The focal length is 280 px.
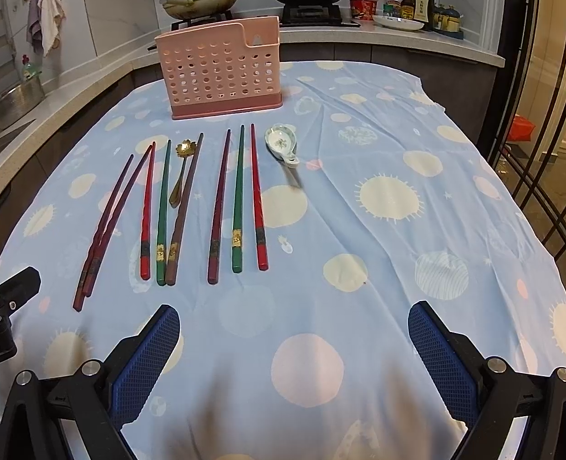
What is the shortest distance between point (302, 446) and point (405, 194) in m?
0.24

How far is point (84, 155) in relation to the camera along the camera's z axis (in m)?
0.38

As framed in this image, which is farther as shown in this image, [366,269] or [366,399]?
[366,269]

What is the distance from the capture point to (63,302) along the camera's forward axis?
19.7 cm

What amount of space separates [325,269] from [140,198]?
215 millimetres

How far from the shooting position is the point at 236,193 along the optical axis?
27.3cm

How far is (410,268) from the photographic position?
0.667ft

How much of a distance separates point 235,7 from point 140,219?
1.31 meters

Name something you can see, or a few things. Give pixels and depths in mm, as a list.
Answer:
- white ceramic spoon [282, 145]: 325 mm

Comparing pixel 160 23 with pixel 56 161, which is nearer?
pixel 56 161

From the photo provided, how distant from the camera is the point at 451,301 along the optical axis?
17.9 centimetres

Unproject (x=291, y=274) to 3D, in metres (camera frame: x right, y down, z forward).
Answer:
(0.006, 0.033, 0.209)

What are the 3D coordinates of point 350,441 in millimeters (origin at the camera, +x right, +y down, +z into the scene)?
(37, 122, 126)

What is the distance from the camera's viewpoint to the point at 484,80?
2.383ft

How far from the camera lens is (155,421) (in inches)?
5.39

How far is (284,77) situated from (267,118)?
0.20 metres

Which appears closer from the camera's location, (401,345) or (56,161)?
(401,345)

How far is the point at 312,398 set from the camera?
0.15 m
